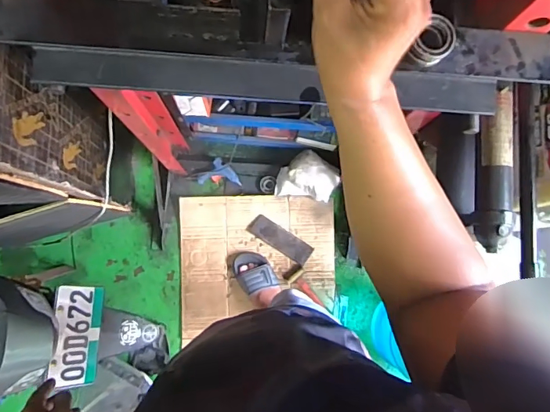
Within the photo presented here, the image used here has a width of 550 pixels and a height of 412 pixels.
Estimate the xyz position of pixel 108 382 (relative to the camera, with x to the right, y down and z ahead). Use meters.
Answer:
(-0.501, 0.532, 1.367)

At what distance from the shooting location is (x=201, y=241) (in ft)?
4.878

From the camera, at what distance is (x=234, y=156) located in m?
1.520

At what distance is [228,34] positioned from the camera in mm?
470

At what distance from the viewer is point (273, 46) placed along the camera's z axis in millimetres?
464

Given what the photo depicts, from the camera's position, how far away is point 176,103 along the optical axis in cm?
114.4

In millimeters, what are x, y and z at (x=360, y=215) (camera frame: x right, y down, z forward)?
(81, 9, 430)

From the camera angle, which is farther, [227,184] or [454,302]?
[227,184]

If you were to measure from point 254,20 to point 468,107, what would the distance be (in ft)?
1.056

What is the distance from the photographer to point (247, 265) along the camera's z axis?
1.470m

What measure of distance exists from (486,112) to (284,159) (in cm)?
96.3

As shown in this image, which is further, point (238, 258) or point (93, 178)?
point (238, 258)

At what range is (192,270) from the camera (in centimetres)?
147.9

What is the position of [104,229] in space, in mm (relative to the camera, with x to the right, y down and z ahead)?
(-559, 78, 1490)

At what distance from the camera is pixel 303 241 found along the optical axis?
1488mm

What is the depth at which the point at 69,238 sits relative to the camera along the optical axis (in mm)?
1466

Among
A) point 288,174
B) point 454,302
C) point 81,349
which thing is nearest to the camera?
point 454,302

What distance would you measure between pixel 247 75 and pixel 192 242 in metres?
0.976

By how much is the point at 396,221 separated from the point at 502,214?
37.6cm

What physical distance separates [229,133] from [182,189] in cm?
25.6

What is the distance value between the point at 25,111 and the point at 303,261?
953 mm

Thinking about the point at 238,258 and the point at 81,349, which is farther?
the point at 238,258

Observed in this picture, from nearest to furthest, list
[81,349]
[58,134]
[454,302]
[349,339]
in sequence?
[454,302] < [349,339] < [58,134] < [81,349]
